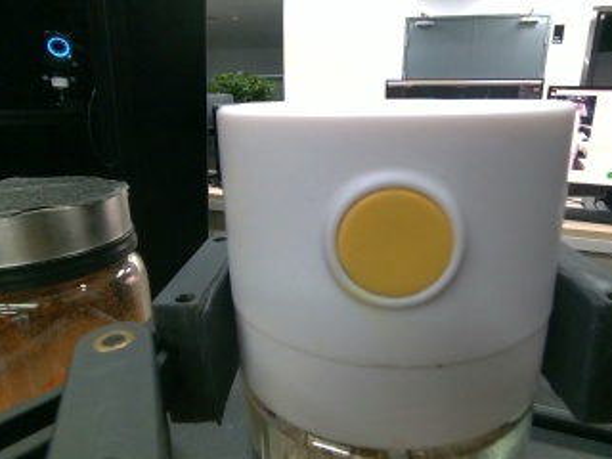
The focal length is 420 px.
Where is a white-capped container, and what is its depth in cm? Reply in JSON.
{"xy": [394, 196], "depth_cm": 5.7}
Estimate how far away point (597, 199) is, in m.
1.581
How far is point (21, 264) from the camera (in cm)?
15.6
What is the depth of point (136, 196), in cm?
132.8
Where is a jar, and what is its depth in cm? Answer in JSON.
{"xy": [43, 278], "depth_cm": 15.9}
